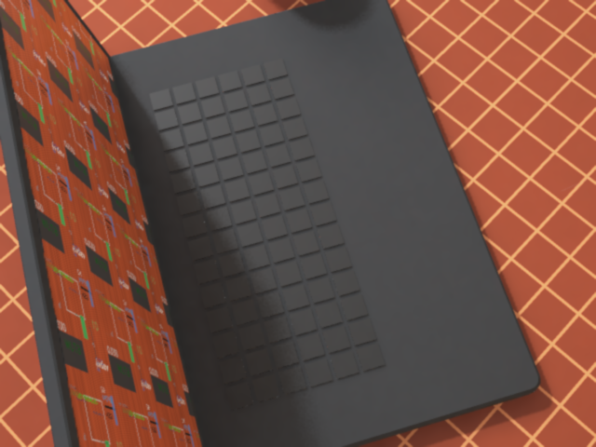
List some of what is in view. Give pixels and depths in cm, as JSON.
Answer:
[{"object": "laptop", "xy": [246, 235], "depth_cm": 63.4}]

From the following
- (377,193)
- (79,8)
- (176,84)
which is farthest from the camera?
(79,8)

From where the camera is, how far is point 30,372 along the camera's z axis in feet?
2.01

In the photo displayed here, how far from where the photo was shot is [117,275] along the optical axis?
516 millimetres

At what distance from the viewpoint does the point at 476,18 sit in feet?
2.35

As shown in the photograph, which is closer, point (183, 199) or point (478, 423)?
point (478, 423)

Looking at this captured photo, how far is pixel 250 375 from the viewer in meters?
0.59

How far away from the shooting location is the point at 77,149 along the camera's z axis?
52.4cm

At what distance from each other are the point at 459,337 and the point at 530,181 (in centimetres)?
14.3

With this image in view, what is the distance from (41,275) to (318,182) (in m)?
0.29

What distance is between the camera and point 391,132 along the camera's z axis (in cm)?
66.4

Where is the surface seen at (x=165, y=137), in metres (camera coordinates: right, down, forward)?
(-0.104, -0.068, 0.668)

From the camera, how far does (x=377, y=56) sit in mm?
691

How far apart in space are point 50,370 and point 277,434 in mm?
233

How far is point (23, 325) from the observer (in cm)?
62.6

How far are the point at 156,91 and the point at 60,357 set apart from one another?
13.28 inches

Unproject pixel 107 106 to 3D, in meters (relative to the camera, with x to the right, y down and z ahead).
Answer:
(-0.142, -0.087, 0.633)

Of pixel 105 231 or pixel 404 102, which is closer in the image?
pixel 105 231
